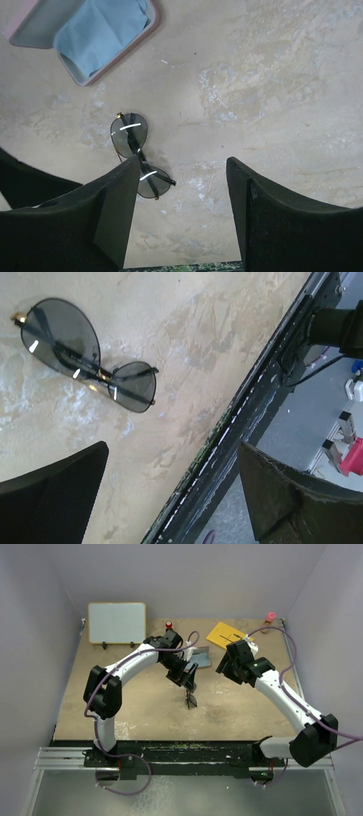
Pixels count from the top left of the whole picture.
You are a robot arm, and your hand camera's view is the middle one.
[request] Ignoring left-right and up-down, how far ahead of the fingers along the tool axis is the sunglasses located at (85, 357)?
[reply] 9.4 cm.
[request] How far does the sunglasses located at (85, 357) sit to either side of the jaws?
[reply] 8.4 cm left.
